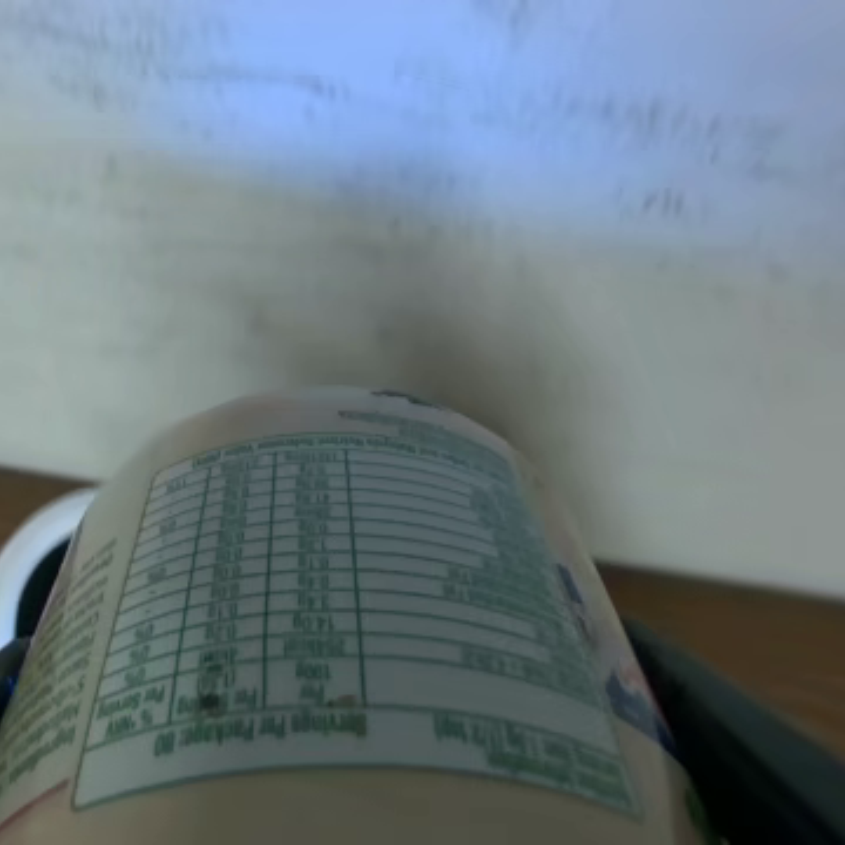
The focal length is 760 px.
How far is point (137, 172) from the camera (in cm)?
15.1
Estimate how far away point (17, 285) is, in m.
0.18
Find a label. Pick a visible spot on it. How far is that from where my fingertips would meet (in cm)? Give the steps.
Where the fingertips would meet: pixel (310, 699), depth: about 9.5 cm
Label: pixel (348, 632), depth: about 6.4 cm
Ahead = object depth - fingertip depth = 6.4 - 9.5 = -3.1 cm
Right of the fingertips: about 0.3 cm
Down from the fingertips: about -1.7 cm
Total distance = sqrt(ahead^2 + right^2 + down^2) = sqrt((-3.1)^2 + 0.3^2 + (-1.7)^2) = 3.5 cm
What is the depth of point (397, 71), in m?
0.13
